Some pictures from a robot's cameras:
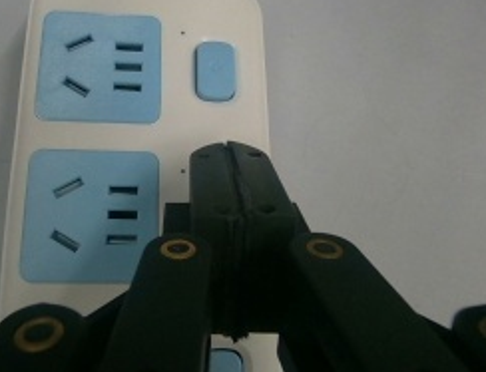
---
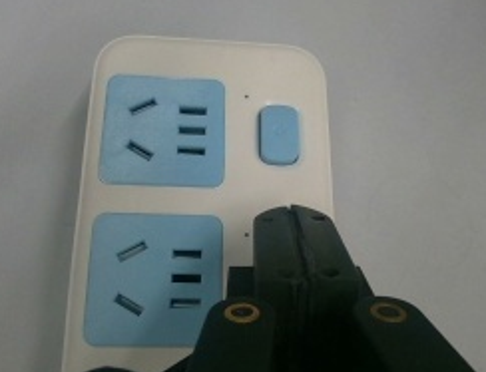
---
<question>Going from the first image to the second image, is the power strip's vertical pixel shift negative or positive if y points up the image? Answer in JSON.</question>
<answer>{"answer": "negative"}</answer>
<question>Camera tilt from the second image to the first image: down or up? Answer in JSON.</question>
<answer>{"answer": "down"}</answer>
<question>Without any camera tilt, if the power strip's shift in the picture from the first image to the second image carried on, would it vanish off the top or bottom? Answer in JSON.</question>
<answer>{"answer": "bottom"}</answer>
